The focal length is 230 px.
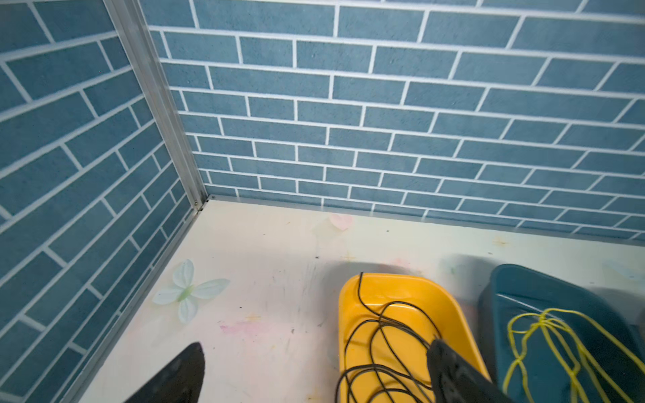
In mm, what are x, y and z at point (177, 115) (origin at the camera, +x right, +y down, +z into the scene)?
(-274, -198, 455)

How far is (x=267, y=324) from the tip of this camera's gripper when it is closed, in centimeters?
28.2

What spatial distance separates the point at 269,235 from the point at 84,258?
11.05 inches

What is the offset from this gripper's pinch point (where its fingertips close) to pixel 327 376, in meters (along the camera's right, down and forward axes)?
(0.019, 0.145, 0.210)

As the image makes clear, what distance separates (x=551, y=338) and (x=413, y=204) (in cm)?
30.5

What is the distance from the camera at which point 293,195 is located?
0.562 meters

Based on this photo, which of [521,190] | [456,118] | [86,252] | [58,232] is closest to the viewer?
[58,232]

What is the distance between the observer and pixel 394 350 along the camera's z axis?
32.6cm

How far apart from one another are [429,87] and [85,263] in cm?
58.6

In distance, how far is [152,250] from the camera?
46.0cm

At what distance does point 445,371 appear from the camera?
79 millimetres

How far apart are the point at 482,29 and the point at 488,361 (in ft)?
1.370

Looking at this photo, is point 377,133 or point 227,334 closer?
point 227,334

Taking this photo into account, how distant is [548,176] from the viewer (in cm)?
44.6

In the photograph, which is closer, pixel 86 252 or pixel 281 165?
pixel 86 252

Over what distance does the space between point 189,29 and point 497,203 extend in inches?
26.50

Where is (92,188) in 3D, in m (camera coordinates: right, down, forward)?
(-0.324, -0.044, 0.331)

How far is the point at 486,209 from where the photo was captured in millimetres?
516

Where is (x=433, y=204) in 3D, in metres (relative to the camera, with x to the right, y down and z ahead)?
(0.279, -0.034, 0.527)

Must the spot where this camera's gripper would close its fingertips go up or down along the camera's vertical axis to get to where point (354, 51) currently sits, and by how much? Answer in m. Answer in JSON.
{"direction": "up", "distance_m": 0.297}

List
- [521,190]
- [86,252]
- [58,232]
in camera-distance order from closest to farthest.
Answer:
[58,232]
[86,252]
[521,190]

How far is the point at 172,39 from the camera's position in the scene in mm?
373

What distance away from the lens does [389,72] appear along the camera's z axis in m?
0.365

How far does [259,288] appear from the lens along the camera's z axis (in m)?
0.389

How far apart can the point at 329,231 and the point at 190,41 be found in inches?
15.55

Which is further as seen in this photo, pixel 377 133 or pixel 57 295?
pixel 377 133

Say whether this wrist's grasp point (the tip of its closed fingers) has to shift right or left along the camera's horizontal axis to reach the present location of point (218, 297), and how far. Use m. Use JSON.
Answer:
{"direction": "left", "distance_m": 0.157}
